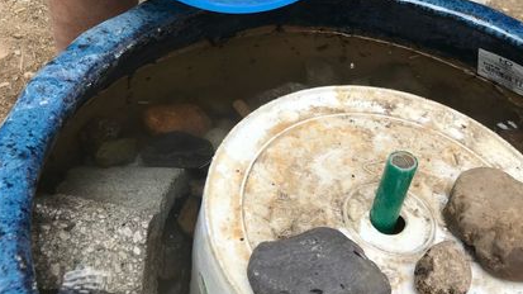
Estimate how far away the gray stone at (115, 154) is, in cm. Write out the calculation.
Edge pixels: (94, 155), (137, 149)
True span ≈ 5.9 cm
Apparent span = √((137 − 94)² + (155 − 149)²) = 43 px
Focal length ≈ 770 px
Distance from the camera = focal length × true span ÷ apparent span = 770 × 5.9 ÷ 43 = 105.7 cm
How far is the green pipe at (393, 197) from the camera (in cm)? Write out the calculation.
Edge pixels: (406, 151), (379, 232)
True span ≈ 8.6 cm
Apparent span = √((406 − 379)² + (232 − 151)²) = 85 px
Distance from the camera = focal length × true span ÷ apparent span = 770 × 8.6 ÷ 85 = 77.9 cm
